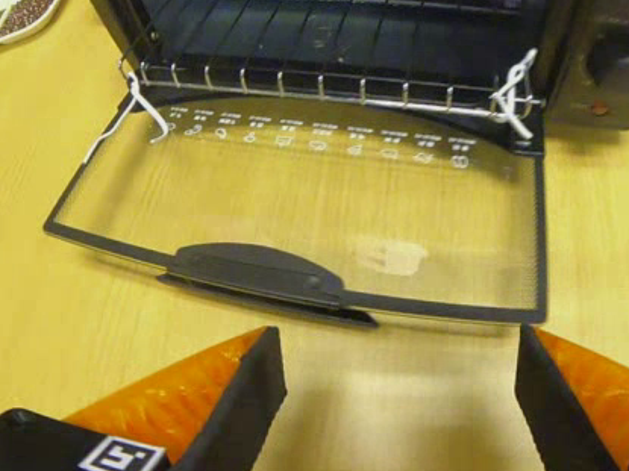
**Which one is closer to the lens, the spot at pixel 400,223 or the spot at pixel 62,37, in this image?**
The spot at pixel 400,223

**For this image, determine the depth of the spot at pixel 605,329. [cm]**
21.5 cm

**Which one is more in the foreground, the spot at pixel 103,312 or the spot at pixel 82,108?**
The spot at pixel 103,312

**Please report the distance between the lens and the spot at pixel 196,330. [cm]**
26.2 cm

**Give an estimate of the distance between the spot at pixel 605,329 and the spot at pixel 82,108. [cm]**
42.7 cm

**is the spot at pixel 102,308 closer than 20 cm to the camera
(yes/no)**
No

**What's the spatial distance between the spot at pixel 102,308 and the spot at pixel 400,223? [cm]**
19.2 cm

